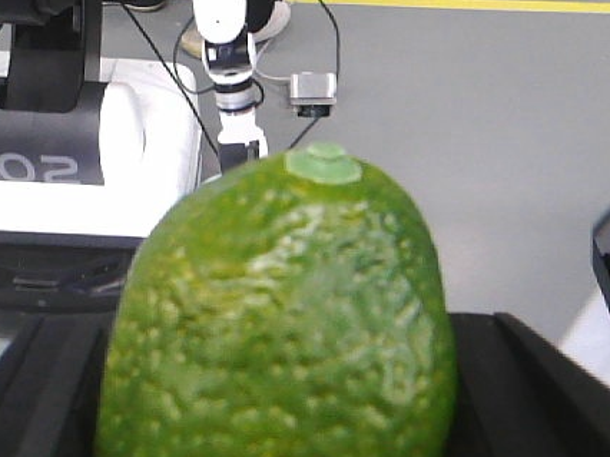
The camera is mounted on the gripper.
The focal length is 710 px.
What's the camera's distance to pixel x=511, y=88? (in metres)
1.966 metres
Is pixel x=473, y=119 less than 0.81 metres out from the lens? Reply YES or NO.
NO
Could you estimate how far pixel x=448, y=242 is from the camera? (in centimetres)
160.8 centimetres
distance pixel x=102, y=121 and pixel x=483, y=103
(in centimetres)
113.8 centimetres
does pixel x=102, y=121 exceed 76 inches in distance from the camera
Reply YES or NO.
NO
